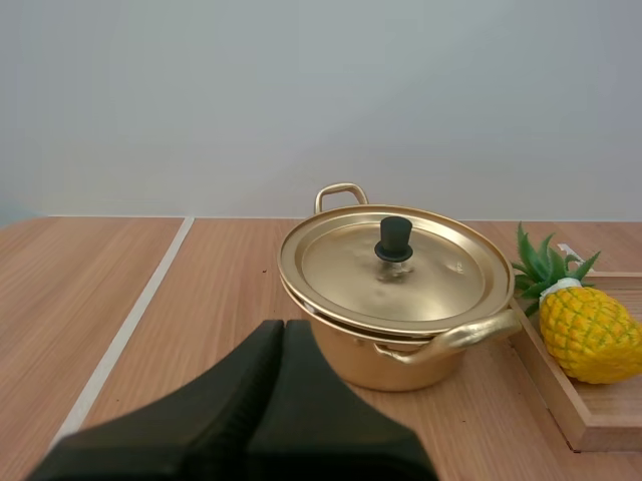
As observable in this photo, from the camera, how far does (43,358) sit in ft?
0.958

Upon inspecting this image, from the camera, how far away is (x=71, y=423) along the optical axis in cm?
24.7

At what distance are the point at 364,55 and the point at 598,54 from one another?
24.6cm

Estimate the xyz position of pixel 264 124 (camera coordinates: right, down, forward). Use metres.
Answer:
(-0.071, -0.129, 0.436)

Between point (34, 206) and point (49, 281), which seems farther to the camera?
point (34, 206)

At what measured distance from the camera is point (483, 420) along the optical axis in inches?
10.09

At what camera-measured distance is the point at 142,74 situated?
40.5 cm

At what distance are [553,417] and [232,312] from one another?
10.08 inches

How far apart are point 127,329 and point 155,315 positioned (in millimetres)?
24

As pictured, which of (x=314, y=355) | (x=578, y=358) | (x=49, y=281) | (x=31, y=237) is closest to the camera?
(x=314, y=355)

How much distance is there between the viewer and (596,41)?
39.9 cm

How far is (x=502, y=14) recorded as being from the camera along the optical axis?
384 millimetres

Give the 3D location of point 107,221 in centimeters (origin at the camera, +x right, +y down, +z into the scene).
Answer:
(-27.2, -2.2, 47.9)

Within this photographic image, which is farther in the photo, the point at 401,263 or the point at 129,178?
the point at 129,178

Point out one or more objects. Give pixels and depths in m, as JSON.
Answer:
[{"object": "lid", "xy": [441, 265], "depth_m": 0.285}]

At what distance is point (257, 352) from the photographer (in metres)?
0.095

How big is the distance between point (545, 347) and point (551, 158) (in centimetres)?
27.8

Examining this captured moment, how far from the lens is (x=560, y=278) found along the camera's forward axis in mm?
301
